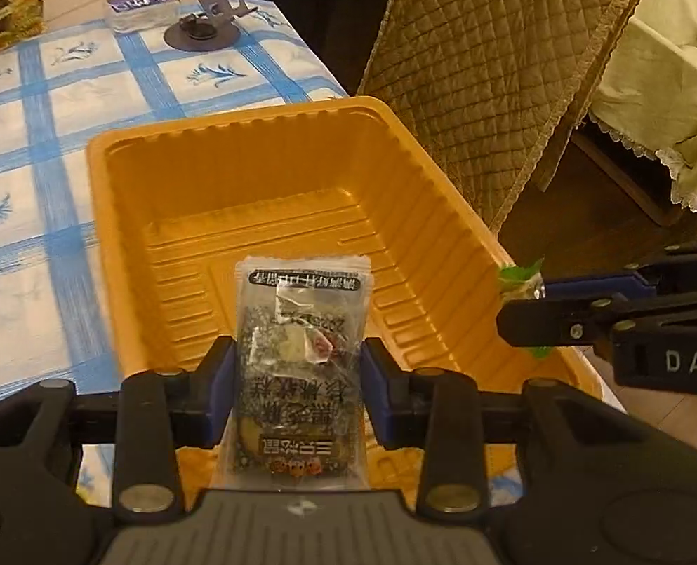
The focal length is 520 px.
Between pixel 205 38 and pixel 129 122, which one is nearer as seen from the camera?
pixel 129 122

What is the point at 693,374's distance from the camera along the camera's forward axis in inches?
4.77

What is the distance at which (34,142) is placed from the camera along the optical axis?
38.2cm

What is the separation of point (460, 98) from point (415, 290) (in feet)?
1.959

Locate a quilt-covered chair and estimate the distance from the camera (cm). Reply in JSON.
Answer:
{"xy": [498, 38], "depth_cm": 73.1}

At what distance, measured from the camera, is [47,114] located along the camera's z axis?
15.97 inches

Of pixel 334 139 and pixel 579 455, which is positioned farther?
pixel 334 139

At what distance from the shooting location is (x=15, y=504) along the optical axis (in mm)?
53

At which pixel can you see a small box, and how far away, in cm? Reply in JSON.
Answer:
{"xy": [143, 6], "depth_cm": 50.4}

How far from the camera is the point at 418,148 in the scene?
0.349 m

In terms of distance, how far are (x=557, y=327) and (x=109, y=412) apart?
157 mm

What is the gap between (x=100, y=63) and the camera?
469mm

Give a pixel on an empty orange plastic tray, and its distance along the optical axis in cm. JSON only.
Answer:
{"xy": [147, 171], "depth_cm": 32.1}

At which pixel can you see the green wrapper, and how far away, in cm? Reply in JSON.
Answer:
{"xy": [519, 276], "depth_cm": 20.7}

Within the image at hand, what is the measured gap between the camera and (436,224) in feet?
1.084

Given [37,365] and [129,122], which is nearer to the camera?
[37,365]

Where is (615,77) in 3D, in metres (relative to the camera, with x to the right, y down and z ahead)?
(0.966, -0.692, 1.585)

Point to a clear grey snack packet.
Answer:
(301, 332)

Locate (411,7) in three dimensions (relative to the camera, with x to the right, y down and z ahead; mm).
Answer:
(120, -480, 829)

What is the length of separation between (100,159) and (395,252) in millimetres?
206

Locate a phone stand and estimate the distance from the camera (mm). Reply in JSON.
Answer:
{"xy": [206, 10], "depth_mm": 470}

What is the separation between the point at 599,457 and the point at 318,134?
13.09 inches

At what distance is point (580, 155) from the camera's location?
183.9cm
